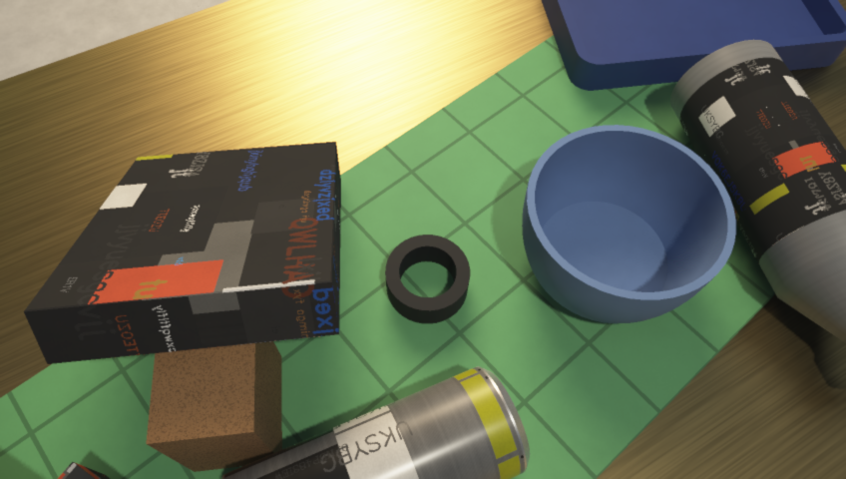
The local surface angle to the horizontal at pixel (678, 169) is 88 degrees.
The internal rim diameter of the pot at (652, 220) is 9.9 centimetres.
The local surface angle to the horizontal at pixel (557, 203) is 66 degrees.
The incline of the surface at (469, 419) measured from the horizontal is 1 degree.
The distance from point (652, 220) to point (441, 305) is 14.6 centimetres.
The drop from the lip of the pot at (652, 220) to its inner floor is 5.5 centimetres.
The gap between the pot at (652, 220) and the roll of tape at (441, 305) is 3.2 centimetres.
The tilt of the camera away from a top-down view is 30 degrees.
